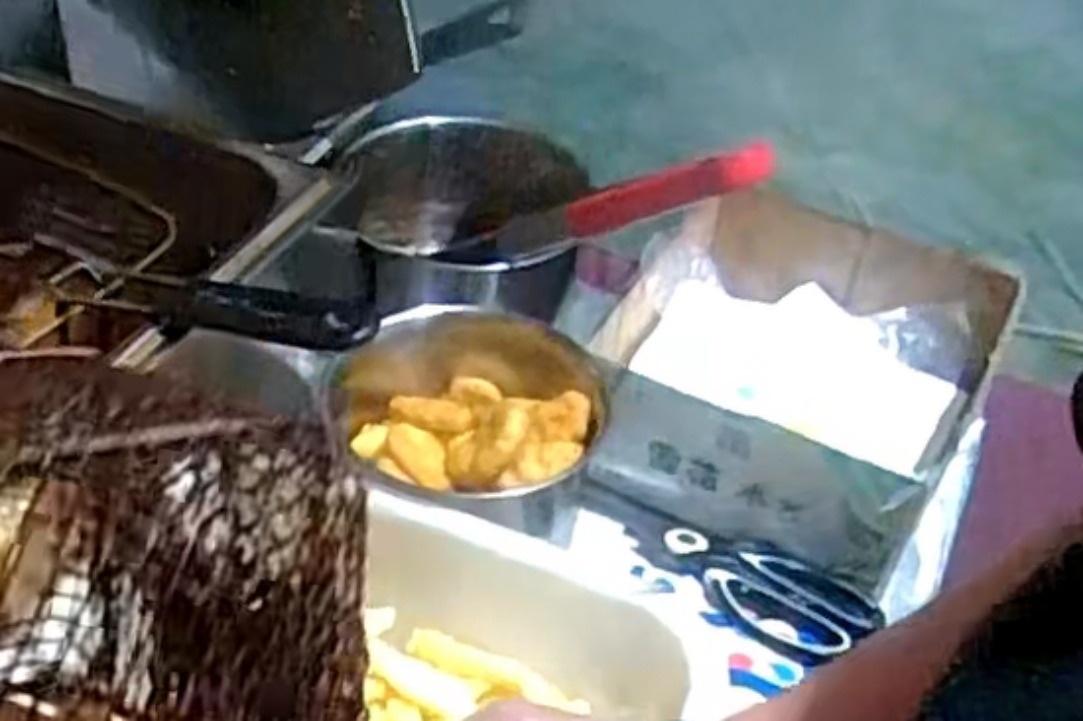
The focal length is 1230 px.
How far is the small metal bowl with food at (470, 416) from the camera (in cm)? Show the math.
Endpoints: (334, 394), (606, 394)
Physical size: about 15.7 cm
Size in pixels = 606 - 334 = 272 px
Depth = focal length * physical size / size in pixels = 1230 * 15.7 / 272 = 71.0 cm
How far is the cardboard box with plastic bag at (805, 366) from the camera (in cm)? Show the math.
Endpoints: (598, 324), (955, 460)
Physical size: about 24.3 cm
Size in pixels = sqrt((955 - 598)^2 + (460 - 324)^2) = 382 px
Depth = focal length * physical size / size in pixels = 1230 * 24.3 / 382 = 78.2 cm
